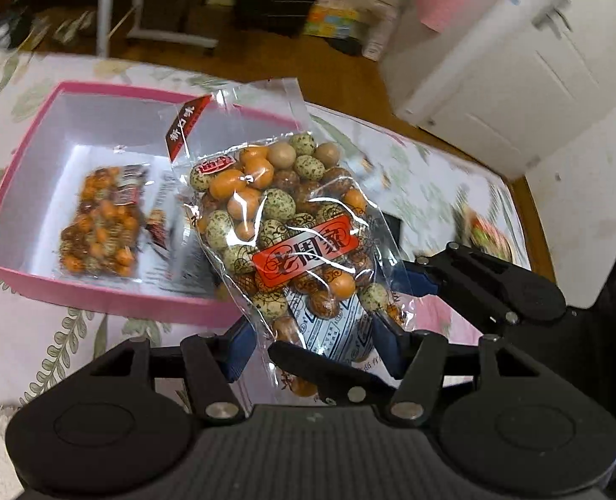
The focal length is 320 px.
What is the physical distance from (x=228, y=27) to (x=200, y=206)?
1463 millimetres

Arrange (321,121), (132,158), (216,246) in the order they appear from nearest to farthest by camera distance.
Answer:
(216,246) → (132,158) → (321,121)

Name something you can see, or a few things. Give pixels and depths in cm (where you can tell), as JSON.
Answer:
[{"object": "bed", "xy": [34, 344]}, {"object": "pink box", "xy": [97, 295], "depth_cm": 20.0}]

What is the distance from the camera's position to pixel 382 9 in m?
1.297

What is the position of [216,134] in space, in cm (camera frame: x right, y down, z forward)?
(-5.3, -6.6, 16.7)

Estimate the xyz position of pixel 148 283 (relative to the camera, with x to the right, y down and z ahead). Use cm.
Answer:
(-16.5, 3.5, 29.6)

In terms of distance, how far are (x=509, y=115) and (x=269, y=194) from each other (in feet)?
5.350

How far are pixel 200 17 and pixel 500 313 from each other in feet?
5.293

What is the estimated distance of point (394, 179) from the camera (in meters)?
0.502

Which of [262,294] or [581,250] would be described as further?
[581,250]

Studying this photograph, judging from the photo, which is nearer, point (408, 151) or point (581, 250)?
point (408, 151)

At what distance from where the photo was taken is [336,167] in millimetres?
175

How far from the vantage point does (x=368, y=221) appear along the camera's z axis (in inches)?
6.69

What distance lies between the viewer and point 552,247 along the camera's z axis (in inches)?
55.11

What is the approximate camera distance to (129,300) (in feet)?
0.684

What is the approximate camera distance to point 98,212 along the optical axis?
10.79 inches

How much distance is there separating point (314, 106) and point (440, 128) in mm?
1148

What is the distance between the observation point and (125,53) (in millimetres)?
880
